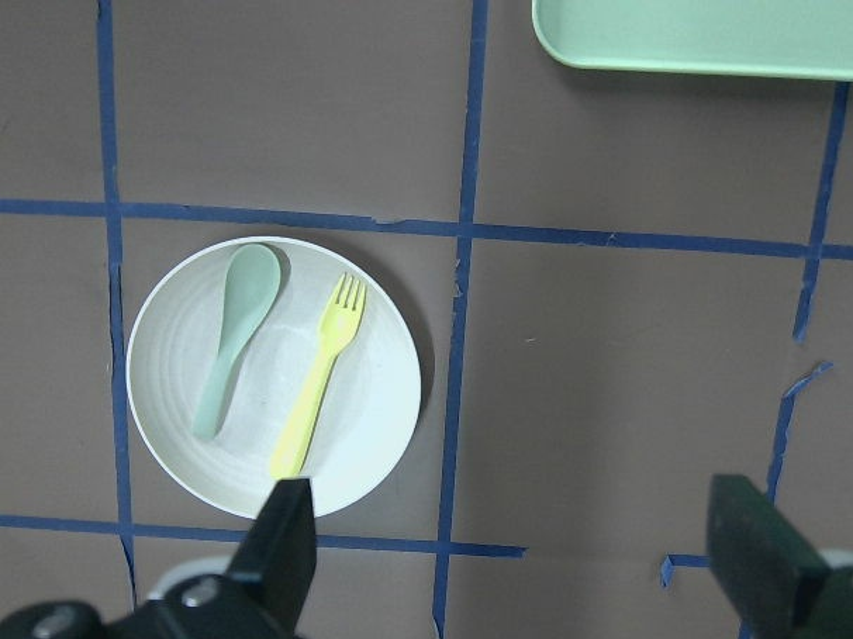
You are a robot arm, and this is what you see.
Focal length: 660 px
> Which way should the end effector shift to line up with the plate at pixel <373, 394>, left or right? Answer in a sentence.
Relative to the end effector, the plate at pixel <373, 394> falls on the left.
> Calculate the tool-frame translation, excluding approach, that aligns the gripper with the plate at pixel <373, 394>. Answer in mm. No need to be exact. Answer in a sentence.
The sideways and vertical offset from the gripper's axis to the plate at pixel <373, 394> is 81 mm left and 67 mm down.
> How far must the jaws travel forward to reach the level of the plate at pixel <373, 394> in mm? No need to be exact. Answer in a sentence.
The approach depth from the fingertips to the plate at pixel <373, 394> is about 302 mm.
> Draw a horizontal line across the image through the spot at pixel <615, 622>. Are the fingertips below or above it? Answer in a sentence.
In the image, the fingertips are above the spot at pixel <615, 622>.
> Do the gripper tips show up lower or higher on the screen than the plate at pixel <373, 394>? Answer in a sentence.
In the image, the gripper tips appear lower than the plate at pixel <373, 394>.
